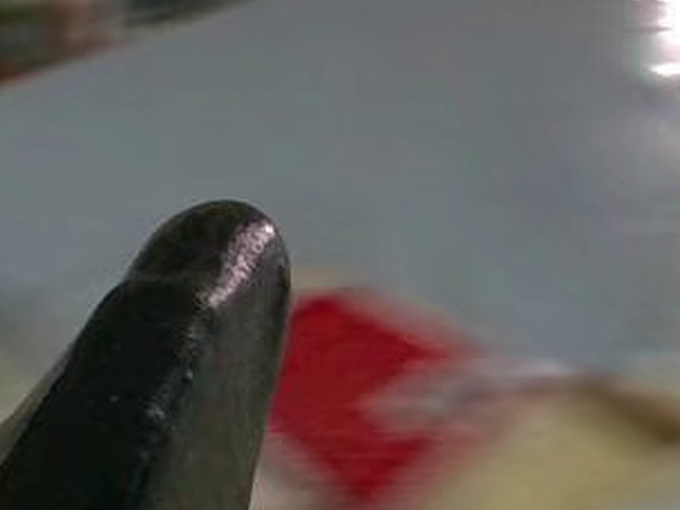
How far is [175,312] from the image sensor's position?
0.254 ft

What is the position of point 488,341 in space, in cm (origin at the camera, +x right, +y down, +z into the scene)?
(5.5, 3.1, 33.5)

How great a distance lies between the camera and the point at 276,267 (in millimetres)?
105

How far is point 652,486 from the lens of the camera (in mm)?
263

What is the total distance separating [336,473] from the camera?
0.26 metres

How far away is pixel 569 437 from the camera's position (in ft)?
0.93

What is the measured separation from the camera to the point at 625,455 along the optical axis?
0.28m

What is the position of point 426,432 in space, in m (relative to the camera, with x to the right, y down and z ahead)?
(0.026, 0.053, 0.279)

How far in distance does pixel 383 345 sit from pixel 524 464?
6.6 centimetres

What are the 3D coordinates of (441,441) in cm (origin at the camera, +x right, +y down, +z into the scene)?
(3.1, 5.6, 27.7)

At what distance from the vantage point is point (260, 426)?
10.0 centimetres

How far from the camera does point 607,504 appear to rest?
0.26 m

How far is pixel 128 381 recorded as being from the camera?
0.07 meters
